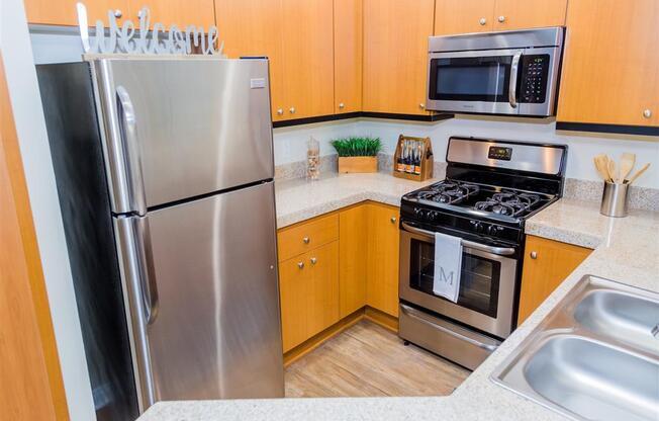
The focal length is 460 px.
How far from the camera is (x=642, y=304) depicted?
1.40 meters

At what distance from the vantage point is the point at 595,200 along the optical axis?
245 cm

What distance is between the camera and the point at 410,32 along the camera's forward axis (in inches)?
106

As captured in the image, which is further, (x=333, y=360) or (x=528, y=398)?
(x=333, y=360)

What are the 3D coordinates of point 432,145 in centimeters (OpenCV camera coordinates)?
(68, -43, 308)

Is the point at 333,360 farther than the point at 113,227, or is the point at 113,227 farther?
the point at 333,360

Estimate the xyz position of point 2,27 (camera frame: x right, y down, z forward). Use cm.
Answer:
(-109, -61, 154)

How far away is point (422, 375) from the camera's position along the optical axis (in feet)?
8.44

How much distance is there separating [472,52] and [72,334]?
2.27m

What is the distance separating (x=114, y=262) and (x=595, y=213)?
2163 mm

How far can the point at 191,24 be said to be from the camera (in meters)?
2.00

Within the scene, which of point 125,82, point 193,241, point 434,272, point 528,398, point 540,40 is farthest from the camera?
point 434,272

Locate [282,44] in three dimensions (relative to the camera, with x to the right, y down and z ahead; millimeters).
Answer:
(-249, -883, 2465)

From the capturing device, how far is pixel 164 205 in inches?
64.4

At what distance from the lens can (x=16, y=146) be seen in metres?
1.59

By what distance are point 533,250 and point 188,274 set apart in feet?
5.06

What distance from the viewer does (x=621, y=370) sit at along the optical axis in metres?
1.19

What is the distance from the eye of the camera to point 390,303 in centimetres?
289

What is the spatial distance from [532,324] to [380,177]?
190 cm

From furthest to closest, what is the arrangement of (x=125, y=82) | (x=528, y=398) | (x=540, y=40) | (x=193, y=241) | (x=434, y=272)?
1. (x=434, y=272)
2. (x=540, y=40)
3. (x=193, y=241)
4. (x=125, y=82)
5. (x=528, y=398)

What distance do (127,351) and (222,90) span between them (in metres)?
1.02

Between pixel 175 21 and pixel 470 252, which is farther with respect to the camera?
pixel 470 252

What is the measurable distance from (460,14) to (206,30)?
1.31m
